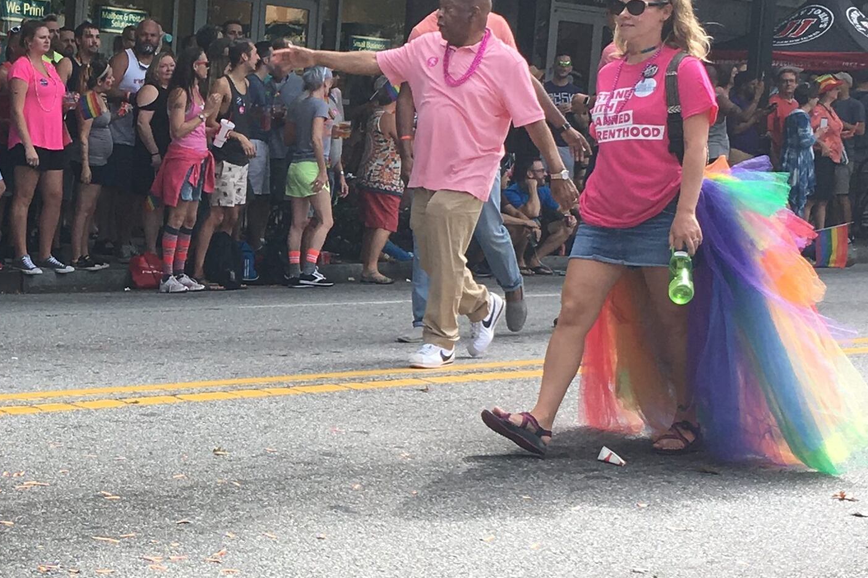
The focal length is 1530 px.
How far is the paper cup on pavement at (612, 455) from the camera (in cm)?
582.4
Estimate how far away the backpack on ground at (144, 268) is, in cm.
1159.4
